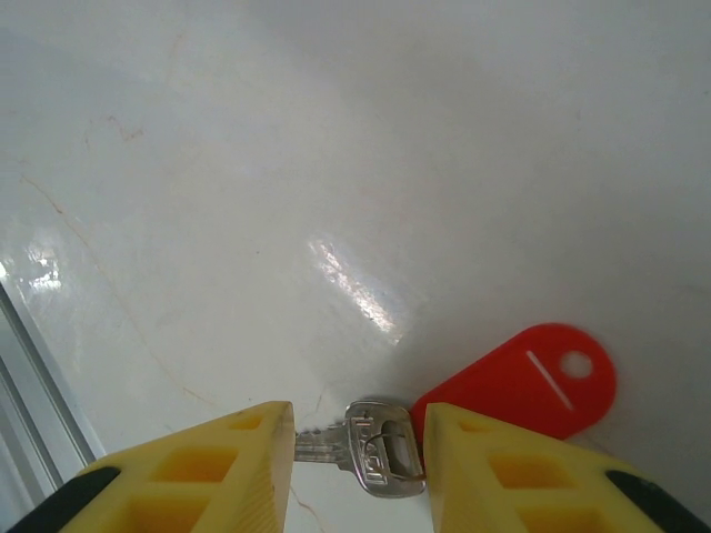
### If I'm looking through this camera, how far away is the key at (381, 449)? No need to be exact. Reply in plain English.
The depth of the key at (381, 449) is 10 cm.

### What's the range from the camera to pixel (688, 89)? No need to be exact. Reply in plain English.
In this image, the depth of pixel (688, 89) is roughly 8 cm.

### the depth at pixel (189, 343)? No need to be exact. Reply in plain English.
From where the picture was taken, pixel (189, 343) is about 15 cm away.

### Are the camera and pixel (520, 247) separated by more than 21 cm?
No.

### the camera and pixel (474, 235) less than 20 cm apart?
Yes.

